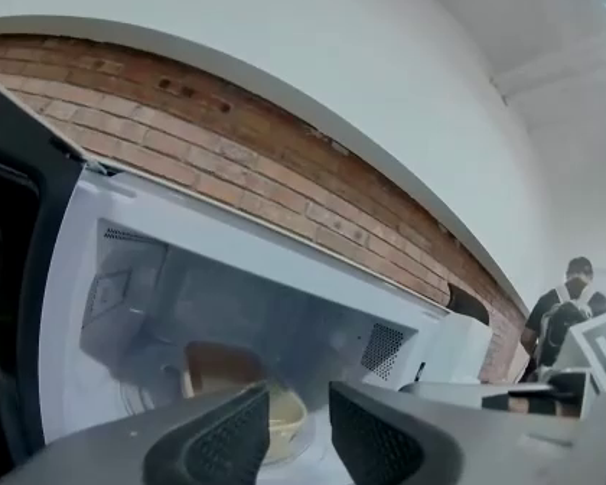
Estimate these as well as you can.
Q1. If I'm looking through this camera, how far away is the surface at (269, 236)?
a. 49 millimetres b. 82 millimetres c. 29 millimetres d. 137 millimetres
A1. d

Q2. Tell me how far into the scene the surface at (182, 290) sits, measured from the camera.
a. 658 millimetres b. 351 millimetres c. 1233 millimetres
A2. b

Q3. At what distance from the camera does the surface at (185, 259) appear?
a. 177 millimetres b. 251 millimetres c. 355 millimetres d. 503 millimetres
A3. c

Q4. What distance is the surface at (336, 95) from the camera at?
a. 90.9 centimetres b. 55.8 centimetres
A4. b

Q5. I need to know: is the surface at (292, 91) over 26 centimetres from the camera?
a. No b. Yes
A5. b

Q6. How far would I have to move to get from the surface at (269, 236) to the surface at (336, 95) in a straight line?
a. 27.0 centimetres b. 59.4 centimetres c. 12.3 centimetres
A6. b

